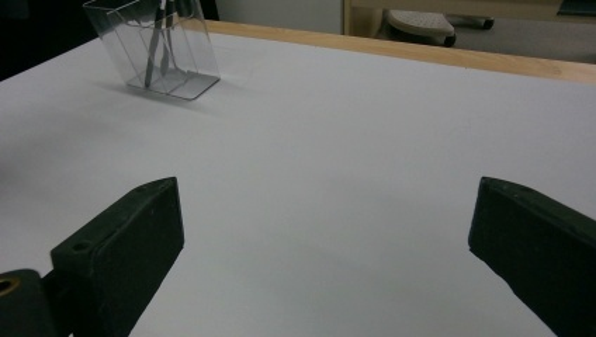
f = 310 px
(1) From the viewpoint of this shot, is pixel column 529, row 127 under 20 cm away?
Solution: no
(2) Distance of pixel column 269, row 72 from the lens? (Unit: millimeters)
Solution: 400 mm
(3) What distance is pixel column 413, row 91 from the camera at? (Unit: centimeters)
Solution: 33.8 cm
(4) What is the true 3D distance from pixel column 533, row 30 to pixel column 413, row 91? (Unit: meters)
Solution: 2.001 m
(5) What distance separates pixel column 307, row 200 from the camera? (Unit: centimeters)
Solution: 24.3 cm
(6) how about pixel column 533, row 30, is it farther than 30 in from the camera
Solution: yes
